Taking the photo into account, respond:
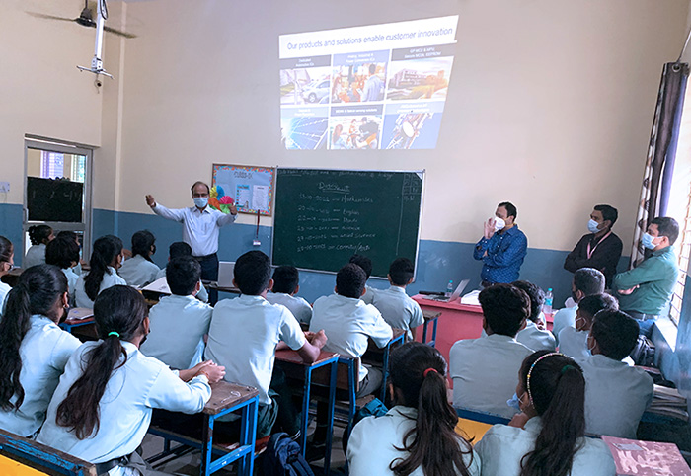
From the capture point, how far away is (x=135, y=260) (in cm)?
396

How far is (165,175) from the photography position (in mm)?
6586

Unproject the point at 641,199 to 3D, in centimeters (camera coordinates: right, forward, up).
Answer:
(233, 402, 30)

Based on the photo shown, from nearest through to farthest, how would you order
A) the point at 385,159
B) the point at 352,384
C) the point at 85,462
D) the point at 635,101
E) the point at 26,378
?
the point at 85,462 → the point at 26,378 → the point at 352,384 → the point at 635,101 → the point at 385,159

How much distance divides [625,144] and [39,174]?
21.3 ft

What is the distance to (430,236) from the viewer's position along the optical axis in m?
5.19

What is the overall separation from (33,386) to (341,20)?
488cm

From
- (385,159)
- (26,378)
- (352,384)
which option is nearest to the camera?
(26,378)

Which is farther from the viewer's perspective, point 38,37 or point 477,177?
point 38,37

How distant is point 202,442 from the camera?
178cm

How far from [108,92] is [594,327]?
265 inches

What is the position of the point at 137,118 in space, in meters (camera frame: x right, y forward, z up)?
(-2.75, 6.73, 1.58)

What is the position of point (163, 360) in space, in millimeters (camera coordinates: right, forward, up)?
(-818, 2287, -552)

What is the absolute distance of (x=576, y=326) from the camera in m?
2.59

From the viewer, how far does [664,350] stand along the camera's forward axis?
292cm

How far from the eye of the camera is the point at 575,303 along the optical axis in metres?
3.44

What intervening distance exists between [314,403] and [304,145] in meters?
3.12

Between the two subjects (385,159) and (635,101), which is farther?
(385,159)

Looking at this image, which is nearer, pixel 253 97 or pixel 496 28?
pixel 496 28

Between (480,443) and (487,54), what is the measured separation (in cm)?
430

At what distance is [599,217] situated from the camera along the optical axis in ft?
13.7

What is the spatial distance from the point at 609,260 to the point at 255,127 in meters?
4.01

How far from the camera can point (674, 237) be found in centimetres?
329
